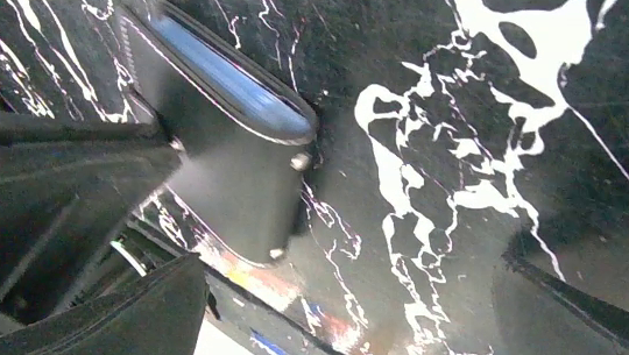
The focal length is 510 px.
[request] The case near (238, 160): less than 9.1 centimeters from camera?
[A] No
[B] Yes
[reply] A
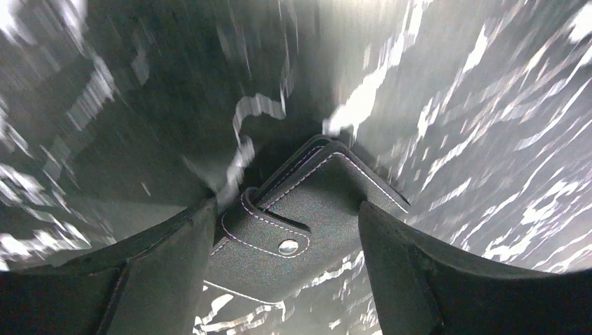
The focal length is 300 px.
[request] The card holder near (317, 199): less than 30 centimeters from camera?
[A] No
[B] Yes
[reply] B
